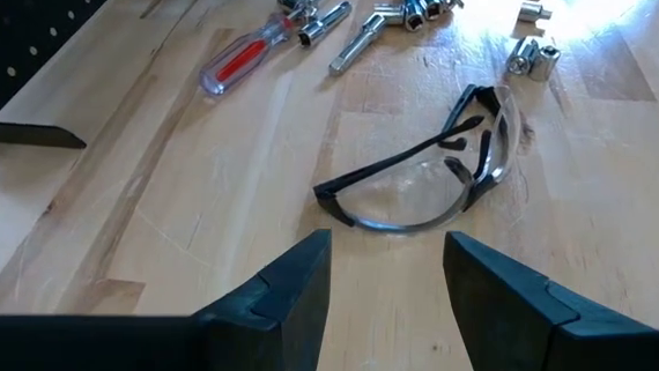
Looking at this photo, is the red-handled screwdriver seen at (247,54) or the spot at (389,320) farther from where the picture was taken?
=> the red-handled screwdriver seen at (247,54)
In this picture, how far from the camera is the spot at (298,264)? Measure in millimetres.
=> 81 mm
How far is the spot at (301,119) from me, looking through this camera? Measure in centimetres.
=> 26.7 cm
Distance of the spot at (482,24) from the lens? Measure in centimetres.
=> 31.8 cm
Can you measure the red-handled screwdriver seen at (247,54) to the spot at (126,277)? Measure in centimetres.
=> 18.1 cm
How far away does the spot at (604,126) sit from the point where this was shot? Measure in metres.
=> 0.240 m
